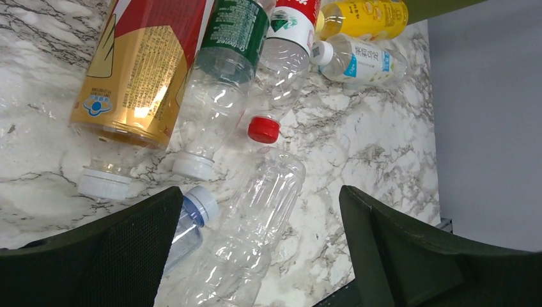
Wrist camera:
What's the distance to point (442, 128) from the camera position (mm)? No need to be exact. Roughly 763 mm.
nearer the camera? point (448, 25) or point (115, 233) Point (115, 233).
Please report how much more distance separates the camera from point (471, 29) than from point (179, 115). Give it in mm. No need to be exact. Roughly 452 mm.
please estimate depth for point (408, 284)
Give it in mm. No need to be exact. Roughly 77 mm.
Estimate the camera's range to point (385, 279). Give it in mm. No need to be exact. Roughly 93 mm.
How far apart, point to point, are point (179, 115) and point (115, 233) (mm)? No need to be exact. Roughly 179 mm.
